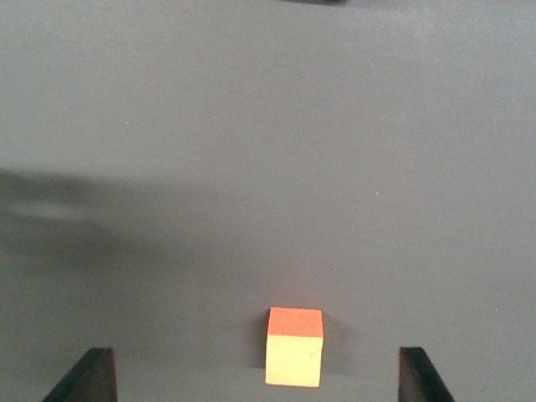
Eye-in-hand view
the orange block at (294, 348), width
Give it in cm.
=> Approximately 5.7cm
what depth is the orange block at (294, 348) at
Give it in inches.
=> Approximately 20.1in
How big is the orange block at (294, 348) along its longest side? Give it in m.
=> Approximately 0.082m
